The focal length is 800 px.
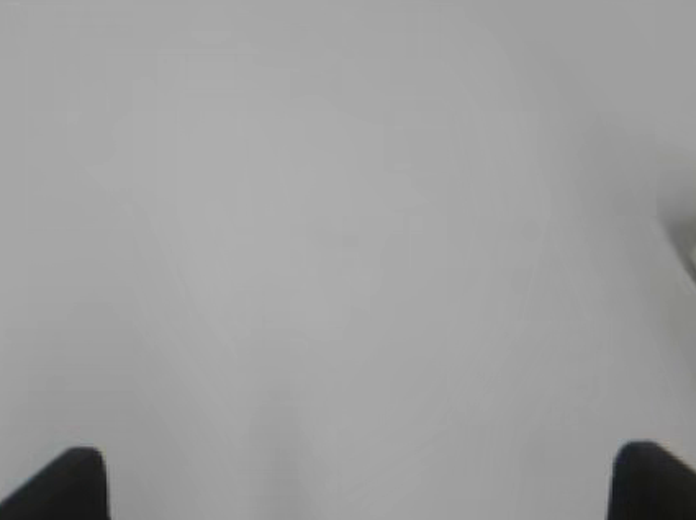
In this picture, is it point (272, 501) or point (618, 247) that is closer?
point (272, 501)

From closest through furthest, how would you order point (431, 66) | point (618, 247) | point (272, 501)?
point (272, 501)
point (618, 247)
point (431, 66)

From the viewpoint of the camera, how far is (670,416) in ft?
1.345

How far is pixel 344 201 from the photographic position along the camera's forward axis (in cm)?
50.6

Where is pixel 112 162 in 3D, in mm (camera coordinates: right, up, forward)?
(-153, 63, 523)

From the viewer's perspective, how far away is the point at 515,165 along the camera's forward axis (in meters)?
0.535

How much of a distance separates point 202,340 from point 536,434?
17.9 centimetres

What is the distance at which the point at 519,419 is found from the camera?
0.404 meters

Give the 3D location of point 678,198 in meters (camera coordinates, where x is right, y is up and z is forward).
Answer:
(0.212, 0.039, 0.520)

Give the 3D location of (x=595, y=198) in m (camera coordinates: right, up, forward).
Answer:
(0.158, 0.039, 0.517)

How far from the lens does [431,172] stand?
0.528 m

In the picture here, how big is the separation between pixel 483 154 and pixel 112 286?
256 millimetres

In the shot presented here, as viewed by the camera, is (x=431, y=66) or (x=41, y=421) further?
(x=431, y=66)

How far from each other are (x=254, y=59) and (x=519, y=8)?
0.226 metres

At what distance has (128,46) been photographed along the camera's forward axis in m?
0.614

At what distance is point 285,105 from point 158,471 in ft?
0.948

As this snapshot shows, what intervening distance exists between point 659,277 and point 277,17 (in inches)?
14.15

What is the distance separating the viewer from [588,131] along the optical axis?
562mm

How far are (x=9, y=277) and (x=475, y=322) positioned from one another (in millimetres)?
262

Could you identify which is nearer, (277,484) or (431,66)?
(277,484)

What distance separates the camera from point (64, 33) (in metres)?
0.621

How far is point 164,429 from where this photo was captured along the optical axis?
1.286 ft

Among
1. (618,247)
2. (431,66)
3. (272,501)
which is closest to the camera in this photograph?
(272,501)
